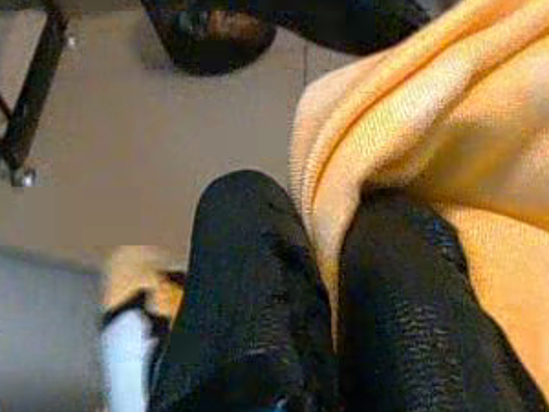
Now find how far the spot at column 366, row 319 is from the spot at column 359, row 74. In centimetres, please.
3 centimetres
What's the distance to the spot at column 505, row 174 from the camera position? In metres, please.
0.09 metres
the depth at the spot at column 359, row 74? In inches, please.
4 inches
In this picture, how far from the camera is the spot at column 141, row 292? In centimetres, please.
20 centimetres
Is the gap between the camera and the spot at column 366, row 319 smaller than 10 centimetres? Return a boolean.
true
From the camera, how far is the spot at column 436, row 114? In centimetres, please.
9 centimetres
